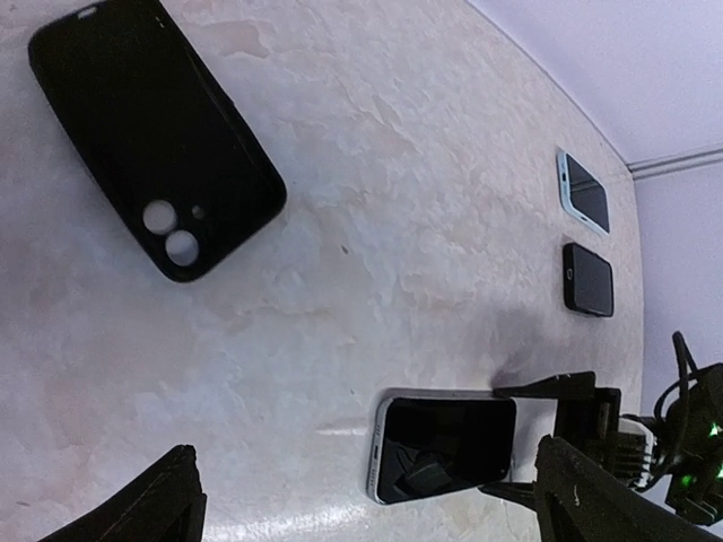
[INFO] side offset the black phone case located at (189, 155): Left: 8 cm
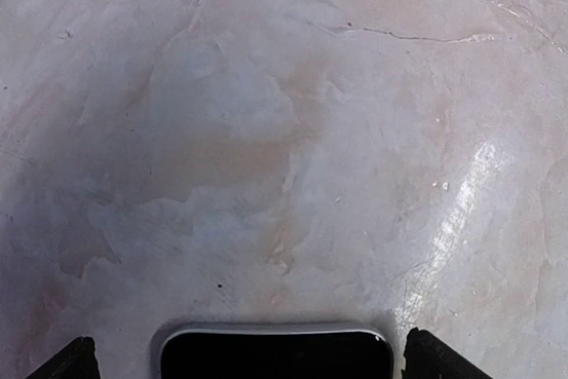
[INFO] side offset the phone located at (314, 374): Right: 2 cm
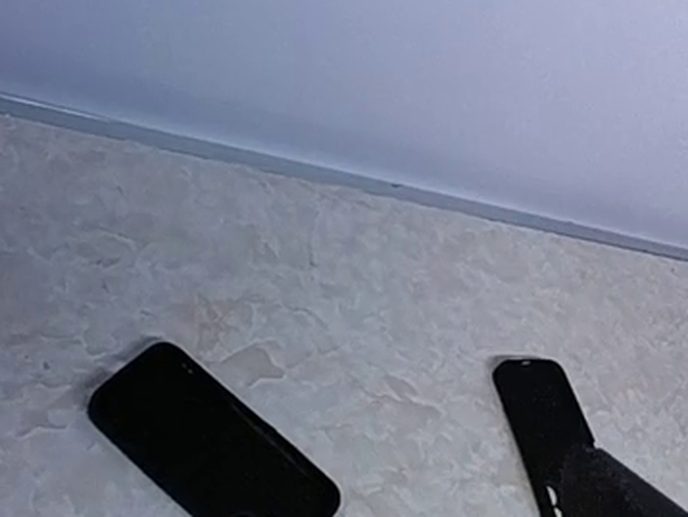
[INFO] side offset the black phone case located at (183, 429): Left: 5 cm
